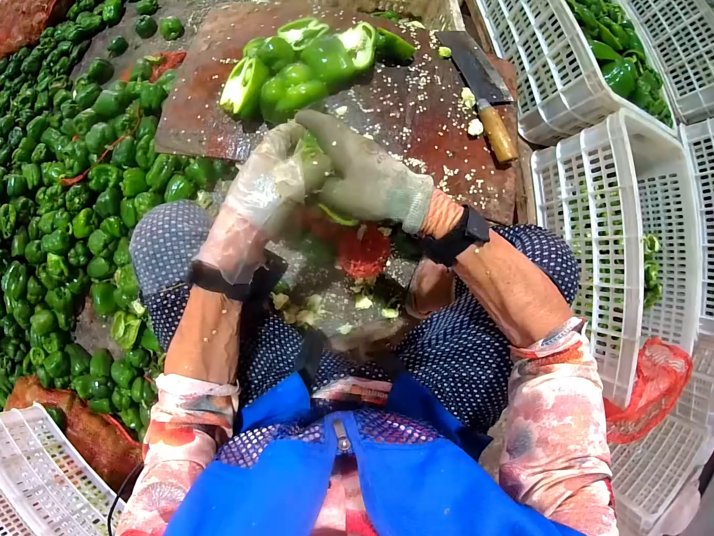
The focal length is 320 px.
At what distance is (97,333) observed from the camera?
2.041 ft

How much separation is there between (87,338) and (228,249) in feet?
2.415

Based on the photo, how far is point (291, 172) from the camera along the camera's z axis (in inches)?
9.70

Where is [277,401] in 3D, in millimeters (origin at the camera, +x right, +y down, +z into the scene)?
(-87, 148, 327)

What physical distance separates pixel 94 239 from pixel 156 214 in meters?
0.449

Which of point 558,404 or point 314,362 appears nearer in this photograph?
point 558,404

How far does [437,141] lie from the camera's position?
1.352 feet

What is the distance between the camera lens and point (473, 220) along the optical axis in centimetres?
25.1

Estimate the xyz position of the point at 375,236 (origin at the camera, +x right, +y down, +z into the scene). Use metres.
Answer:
(0.024, -0.042, 0.428)

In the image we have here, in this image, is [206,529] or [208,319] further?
[208,319]

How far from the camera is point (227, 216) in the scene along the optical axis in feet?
0.820

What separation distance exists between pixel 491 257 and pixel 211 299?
0.244 m

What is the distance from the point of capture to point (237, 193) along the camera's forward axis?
0.253m

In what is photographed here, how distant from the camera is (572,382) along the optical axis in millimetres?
210

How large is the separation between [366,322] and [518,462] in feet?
1.737

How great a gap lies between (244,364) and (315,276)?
367 mm

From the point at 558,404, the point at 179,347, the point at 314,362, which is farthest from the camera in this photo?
the point at 314,362

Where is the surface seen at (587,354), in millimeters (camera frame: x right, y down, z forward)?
(216, 77, 233)

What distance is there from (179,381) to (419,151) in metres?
0.395

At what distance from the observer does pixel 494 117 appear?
0.394 m

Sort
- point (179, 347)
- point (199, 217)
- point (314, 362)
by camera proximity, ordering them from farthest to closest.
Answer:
point (314, 362), point (199, 217), point (179, 347)

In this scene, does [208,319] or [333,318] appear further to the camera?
[333,318]

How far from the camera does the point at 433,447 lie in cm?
22.2
